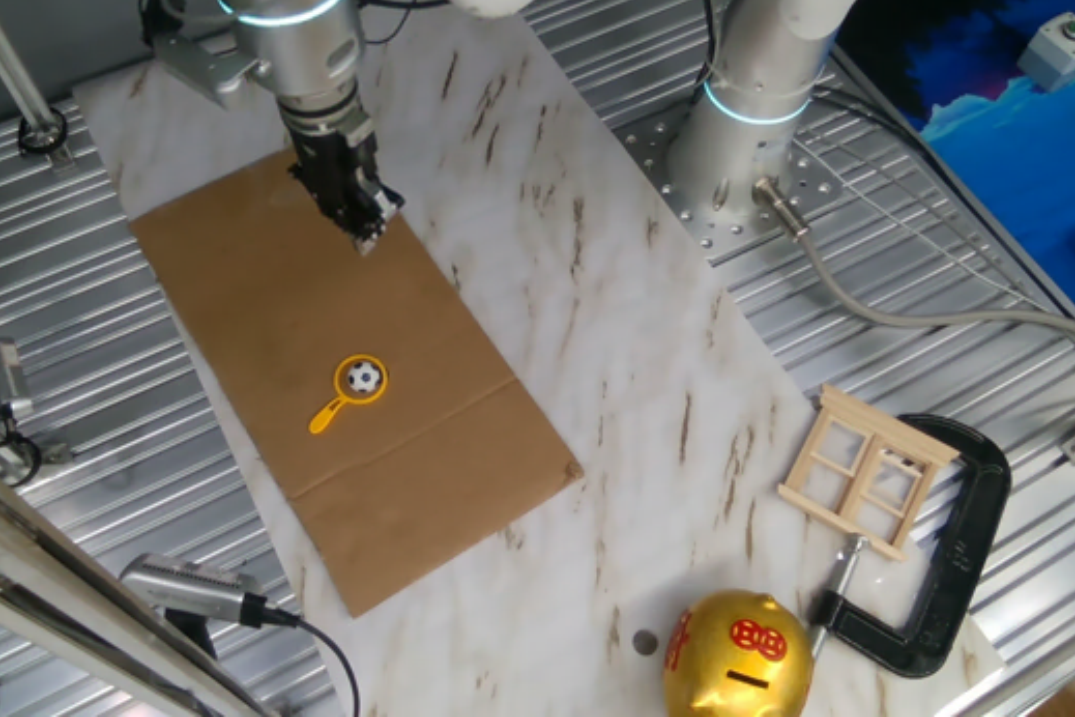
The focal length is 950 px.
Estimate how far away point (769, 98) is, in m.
1.04
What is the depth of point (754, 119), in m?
1.07
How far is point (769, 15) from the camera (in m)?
0.95
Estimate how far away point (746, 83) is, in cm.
103.4
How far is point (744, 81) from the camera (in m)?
1.03
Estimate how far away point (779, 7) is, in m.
0.93
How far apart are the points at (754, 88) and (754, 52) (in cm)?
4.7
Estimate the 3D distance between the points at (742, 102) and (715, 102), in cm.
3.9
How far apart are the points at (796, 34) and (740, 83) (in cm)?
9.3
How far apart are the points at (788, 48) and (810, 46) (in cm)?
2.5
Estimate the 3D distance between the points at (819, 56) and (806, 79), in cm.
3.0
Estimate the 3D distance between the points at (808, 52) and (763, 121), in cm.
10.2
